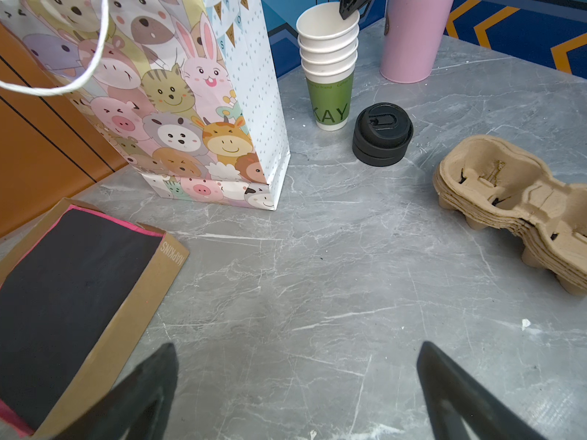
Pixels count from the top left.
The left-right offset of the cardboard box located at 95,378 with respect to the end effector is 212 millimetres to the left.
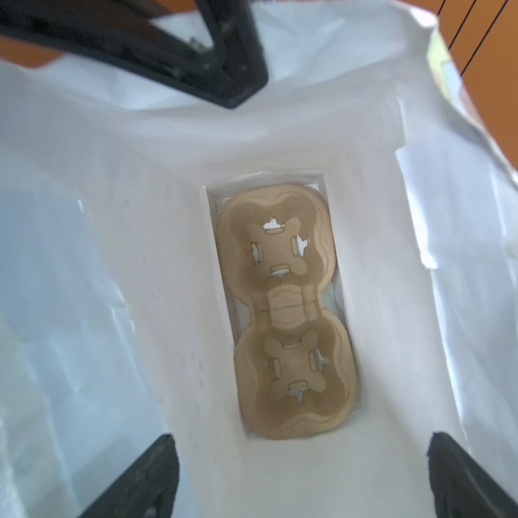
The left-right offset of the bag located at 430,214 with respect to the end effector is 42 millimetres to the right.
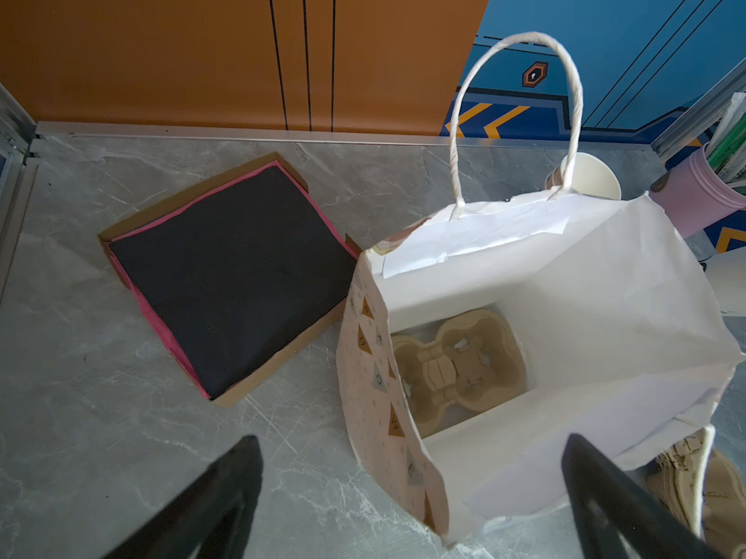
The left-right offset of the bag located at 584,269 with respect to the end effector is 153 millimetres to the right.
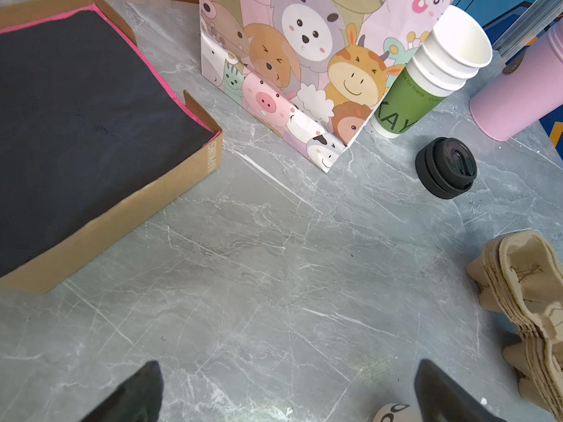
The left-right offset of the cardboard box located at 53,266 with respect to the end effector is 187 millimetres to the left.
